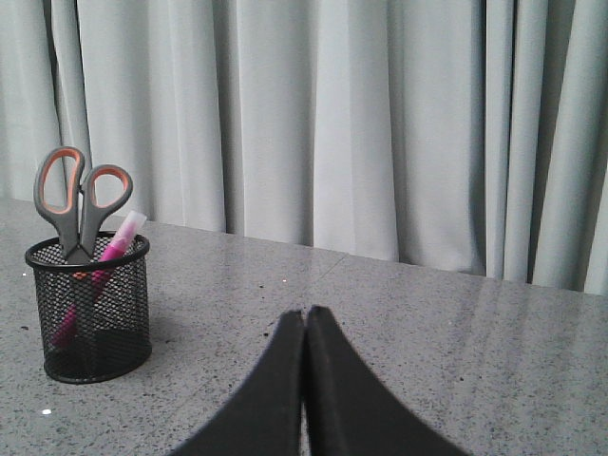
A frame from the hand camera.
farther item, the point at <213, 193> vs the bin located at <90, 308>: point at <213, 193>
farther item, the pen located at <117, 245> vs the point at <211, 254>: point at <211, 254>
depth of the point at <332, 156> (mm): 662
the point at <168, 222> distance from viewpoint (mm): 827
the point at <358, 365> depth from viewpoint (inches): 3
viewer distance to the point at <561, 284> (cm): 61
